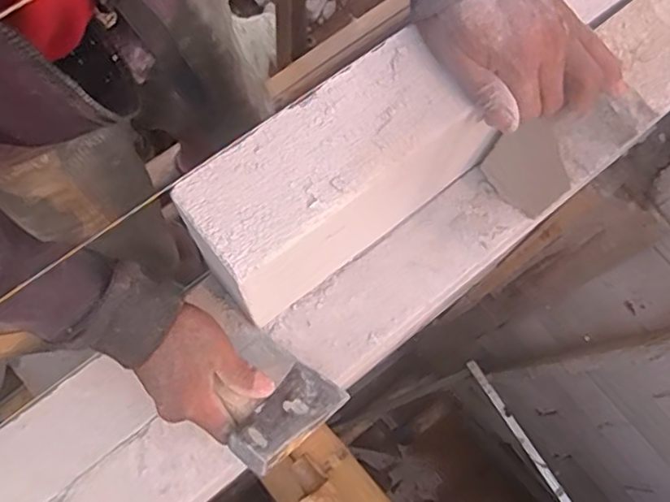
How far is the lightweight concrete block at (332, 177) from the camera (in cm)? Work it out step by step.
Edges: (206, 263), (451, 79)
Real size ≈ 23.5 cm
Size in the image = √((451 − 206)² + (263 − 79)²) = 306 px
Focal length ≈ 610 px
Distance from the camera = focal length × real size / size in the image = 610 × 23.5 / 306 = 46.8 cm
